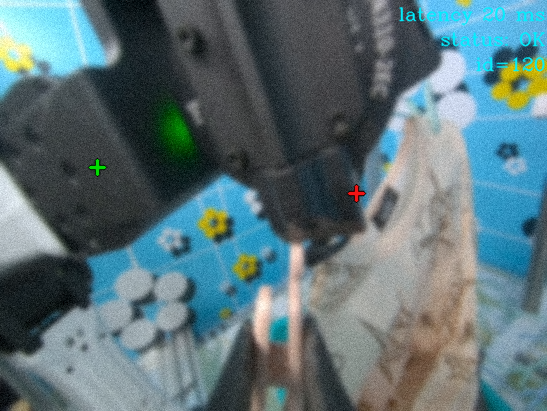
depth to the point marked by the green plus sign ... 0.067 m
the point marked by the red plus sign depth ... 0.061 m
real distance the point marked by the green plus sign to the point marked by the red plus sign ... 0.075 m
